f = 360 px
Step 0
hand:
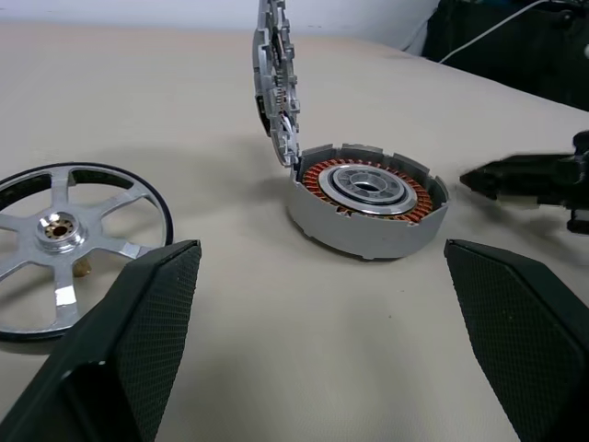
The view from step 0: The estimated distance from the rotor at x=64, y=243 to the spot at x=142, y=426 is 0.09 m.
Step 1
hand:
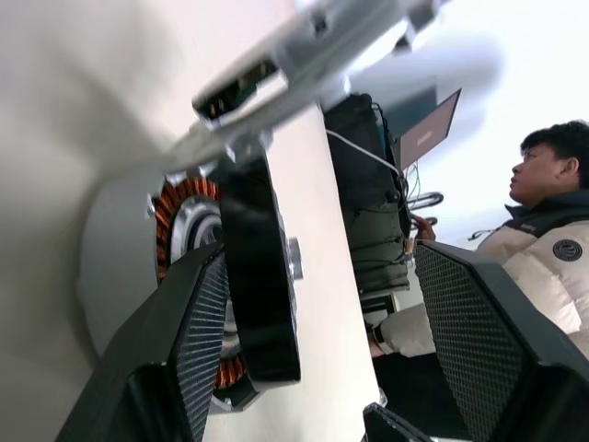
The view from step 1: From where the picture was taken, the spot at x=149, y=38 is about 0.15 m away.
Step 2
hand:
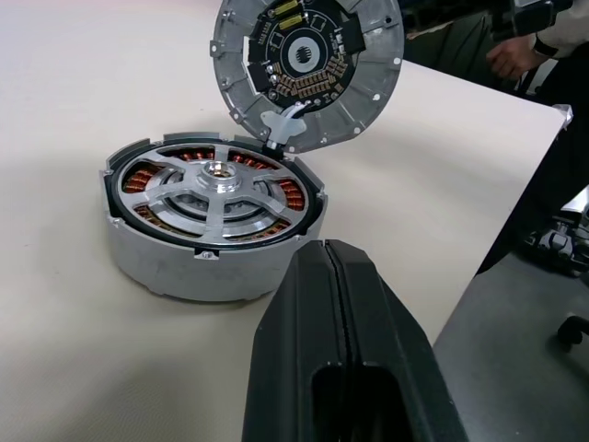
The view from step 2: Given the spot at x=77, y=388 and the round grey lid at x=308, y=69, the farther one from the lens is the round grey lid at x=308, y=69.
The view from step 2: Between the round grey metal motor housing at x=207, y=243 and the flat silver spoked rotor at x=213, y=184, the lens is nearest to the round grey metal motor housing.
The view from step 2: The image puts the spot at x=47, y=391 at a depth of 0.10 m.
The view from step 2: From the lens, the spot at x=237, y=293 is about 0.13 m away.
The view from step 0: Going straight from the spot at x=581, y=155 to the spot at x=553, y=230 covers 0.06 m.
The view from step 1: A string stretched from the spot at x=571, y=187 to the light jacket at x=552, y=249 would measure 0.24 m.
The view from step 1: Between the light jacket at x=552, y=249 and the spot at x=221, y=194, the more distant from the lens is the light jacket at x=552, y=249.
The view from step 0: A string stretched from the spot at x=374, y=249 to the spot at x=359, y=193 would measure 0.03 m.
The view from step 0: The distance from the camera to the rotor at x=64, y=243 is 0.13 m.
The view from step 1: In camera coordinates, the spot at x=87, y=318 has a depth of 0.09 m.
